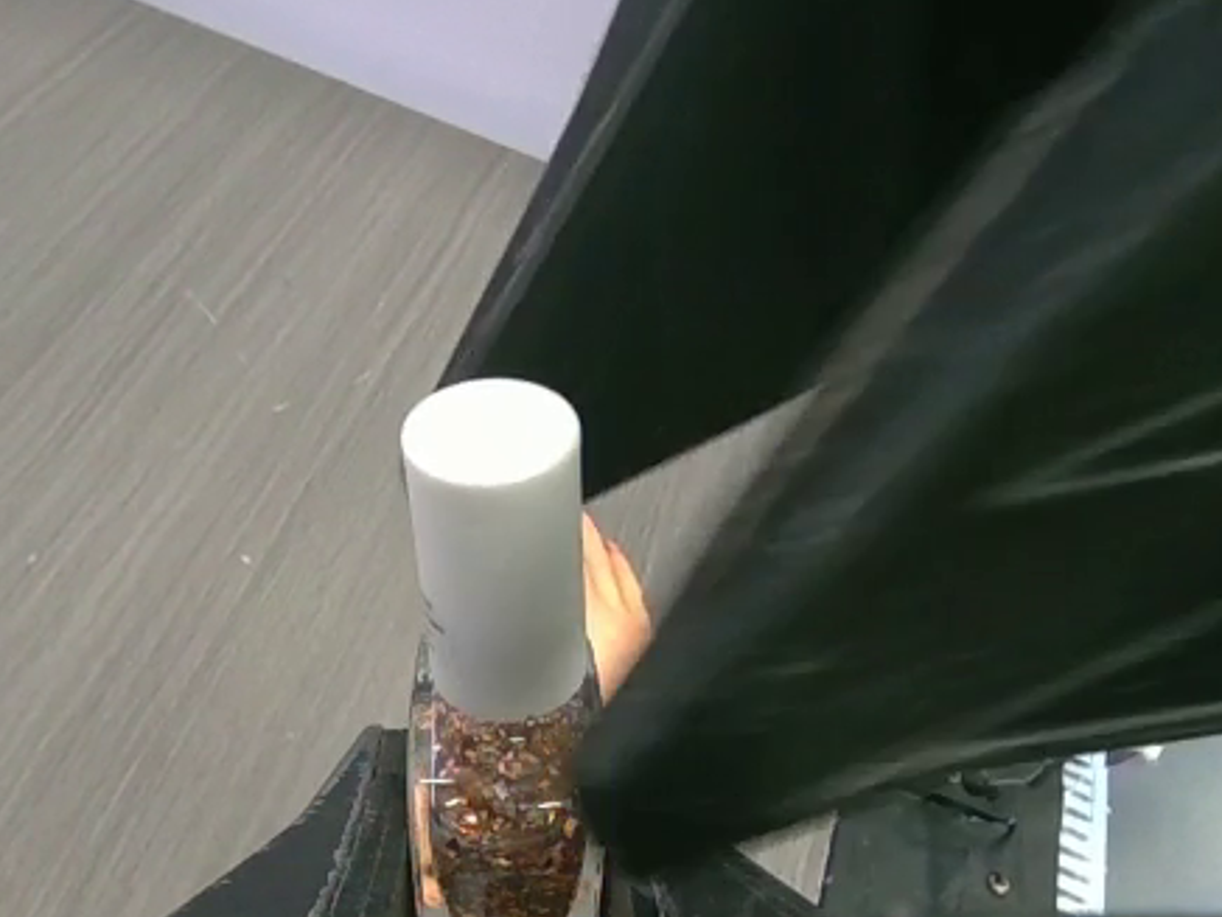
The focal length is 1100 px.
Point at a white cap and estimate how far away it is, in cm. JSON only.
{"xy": [491, 447], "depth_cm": 9.2}
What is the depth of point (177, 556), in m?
0.49
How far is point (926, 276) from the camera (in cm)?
6.3
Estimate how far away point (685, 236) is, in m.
0.10
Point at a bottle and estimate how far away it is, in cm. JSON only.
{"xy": [505, 702], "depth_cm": 10.6}
